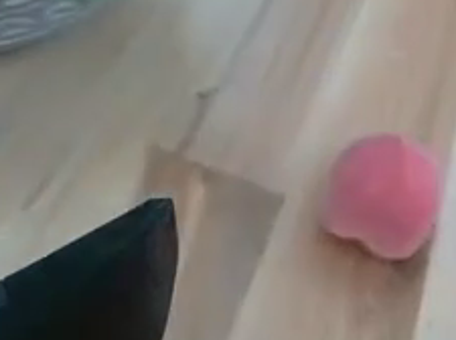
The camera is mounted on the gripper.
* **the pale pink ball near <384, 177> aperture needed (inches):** 1.2
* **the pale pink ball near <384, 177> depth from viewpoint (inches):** 6.7
